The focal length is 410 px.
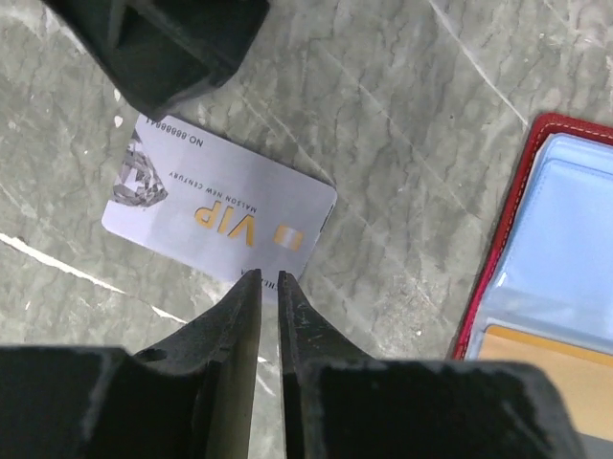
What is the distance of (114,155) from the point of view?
0.563 feet

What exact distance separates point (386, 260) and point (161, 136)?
107mm

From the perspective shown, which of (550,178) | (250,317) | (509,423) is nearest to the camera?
(509,423)

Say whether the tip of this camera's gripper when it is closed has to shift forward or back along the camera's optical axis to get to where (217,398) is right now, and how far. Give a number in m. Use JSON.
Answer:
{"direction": "back", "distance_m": 0.088}

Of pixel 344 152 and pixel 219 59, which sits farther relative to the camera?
pixel 344 152

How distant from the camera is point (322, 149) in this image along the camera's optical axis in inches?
6.77

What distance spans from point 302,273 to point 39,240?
11.7cm

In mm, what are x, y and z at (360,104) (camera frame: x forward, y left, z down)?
(169, -22, -51)

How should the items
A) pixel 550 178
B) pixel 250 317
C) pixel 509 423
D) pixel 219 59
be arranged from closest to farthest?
1. pixel 509 423
2. pixel 219 59
3. pixel 250 317
4. pixel 550 178

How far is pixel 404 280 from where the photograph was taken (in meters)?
0.181

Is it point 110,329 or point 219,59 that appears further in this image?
point 110,329

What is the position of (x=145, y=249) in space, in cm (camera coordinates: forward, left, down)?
(17.8, 7.1, 0.9)

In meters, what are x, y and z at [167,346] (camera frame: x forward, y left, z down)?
(0.079, 0.027, 0.023)

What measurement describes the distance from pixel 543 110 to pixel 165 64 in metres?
0.146

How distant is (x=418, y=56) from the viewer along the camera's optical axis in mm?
166

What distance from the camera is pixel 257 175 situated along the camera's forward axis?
0.552 ft

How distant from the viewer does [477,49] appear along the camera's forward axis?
0.166 metres

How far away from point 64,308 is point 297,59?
150mm

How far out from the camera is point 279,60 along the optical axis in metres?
0.166

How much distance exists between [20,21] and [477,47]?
7.27 inches

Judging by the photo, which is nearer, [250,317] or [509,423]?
[509,423]

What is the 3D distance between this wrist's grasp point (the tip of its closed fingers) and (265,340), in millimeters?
49

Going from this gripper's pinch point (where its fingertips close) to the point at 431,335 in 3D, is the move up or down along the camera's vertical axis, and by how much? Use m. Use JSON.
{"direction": "down", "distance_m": 0.028}

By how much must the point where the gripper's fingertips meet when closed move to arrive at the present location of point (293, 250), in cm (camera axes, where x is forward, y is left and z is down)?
(2.5, -0.8, -1.0)

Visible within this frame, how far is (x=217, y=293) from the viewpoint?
0.595 feet

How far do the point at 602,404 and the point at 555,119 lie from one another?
0.402ft

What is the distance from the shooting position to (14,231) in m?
0.176
